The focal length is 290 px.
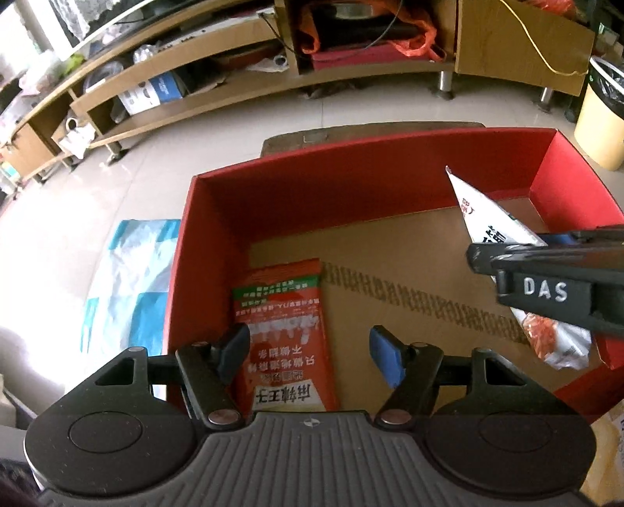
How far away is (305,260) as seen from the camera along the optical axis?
0.20 m

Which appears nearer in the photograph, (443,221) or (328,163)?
(328,163)

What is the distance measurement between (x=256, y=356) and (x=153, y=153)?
0.90m

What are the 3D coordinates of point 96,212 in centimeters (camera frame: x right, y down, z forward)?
(-68.6, -16.8, 74.1)

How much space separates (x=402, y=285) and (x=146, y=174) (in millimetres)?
850

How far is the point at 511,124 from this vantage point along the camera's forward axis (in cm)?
60.6

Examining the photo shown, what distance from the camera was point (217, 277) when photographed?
17.7cm

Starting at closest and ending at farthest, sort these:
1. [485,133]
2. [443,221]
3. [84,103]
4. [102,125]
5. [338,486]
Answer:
[338,486], [485,133], [443,221], [84,103], [102,125]

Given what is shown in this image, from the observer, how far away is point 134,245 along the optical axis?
25.3 cm

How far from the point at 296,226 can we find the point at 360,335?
94mm

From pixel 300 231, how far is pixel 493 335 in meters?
0.16

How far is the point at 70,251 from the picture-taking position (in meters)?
0.69

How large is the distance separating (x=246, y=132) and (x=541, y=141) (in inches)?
28.81

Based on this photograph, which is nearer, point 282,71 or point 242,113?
point 282,71

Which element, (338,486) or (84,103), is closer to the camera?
(338,486)

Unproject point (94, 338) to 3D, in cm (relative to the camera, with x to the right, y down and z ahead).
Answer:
(-19.3, 6.5, 20.2)

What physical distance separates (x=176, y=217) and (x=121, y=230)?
39.2 cm

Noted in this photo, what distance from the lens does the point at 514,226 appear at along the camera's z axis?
122 mm

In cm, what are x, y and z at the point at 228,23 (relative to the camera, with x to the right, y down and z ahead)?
(-18.3, -53.5, 46.6)

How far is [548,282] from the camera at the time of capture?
0.09 metres

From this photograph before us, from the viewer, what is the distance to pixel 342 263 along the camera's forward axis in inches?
7.94

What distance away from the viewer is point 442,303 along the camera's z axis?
0.573 feet

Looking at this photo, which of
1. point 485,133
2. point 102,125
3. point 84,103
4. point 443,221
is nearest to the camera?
point 485,133
